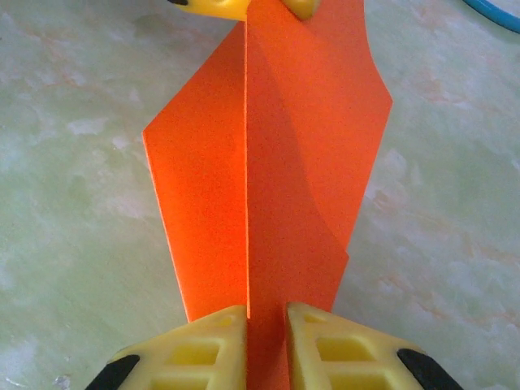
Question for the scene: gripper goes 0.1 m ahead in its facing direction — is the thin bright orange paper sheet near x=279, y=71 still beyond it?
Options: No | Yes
No
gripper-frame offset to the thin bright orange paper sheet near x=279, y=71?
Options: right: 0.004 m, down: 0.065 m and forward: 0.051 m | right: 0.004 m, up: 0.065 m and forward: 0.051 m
right: 0.004 m, up: 0.065 m and forward: 0.051 m
